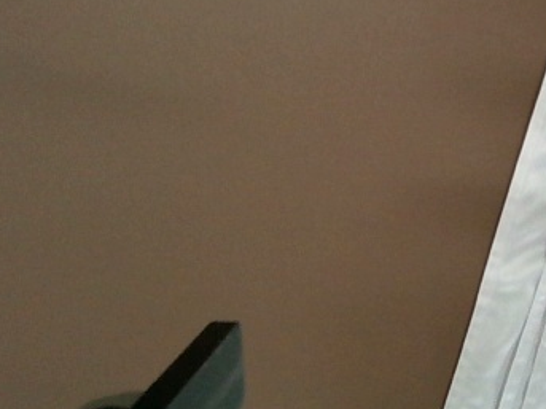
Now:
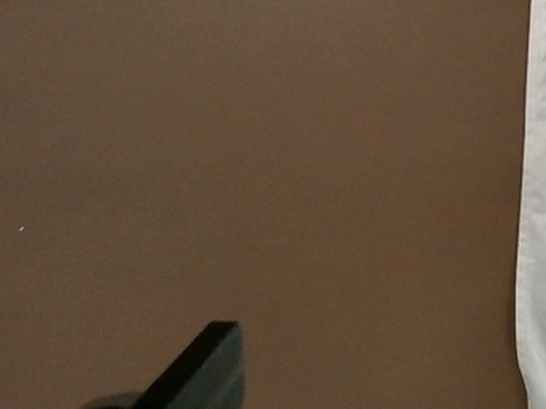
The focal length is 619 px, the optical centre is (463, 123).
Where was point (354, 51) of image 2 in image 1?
[282, 163]
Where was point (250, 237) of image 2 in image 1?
[94, 362]
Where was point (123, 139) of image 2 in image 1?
out of view
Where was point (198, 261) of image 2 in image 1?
[15, 378]
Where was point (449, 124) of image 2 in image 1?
[383, 279]
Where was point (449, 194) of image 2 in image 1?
[363, 363]
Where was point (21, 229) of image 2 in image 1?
out of view
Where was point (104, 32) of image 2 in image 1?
out of view
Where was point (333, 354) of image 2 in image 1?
out of view
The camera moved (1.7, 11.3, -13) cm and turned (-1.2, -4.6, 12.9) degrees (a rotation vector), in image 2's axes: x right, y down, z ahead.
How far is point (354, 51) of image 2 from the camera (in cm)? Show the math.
Same point in image 1: (282, 163)
Lens distortion: small
Corrected for the turn = (282, 163) rotated by (1.2, 4.6, -12.9) degrees = (346, 183)
Disparity in y = 183 - 51 = 132 px
Pixels from centre = 183 - 123 = 60 px
Depth = (focal length × move down - pixels from centre × move ahead) / disparity = (619 × 11.3 - 60 × (-13)) / 132 = (6994.7 - (-780)) / 132 = 7774.7 / 132 = 58.9 cm
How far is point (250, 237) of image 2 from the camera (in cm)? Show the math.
Same point in image 1: (94, 362)
Lens distortion: small
Corrected for the turn = (94, 362) rotated by (1.2, 4.6, -12.9) degrees = (218, 405)
Disparity in y = 405 - 237 = 168 px
Pixels from centre = 405 - 123 = 282 px
Depth = (focal length × move down - pixels from centre × move ahead) / disparity = (619 × 11.3 - 282 × (-13)) / 168 = (6994.7 - (-3666)) / 168 = 10660.7 / 168 = 63.5 cm
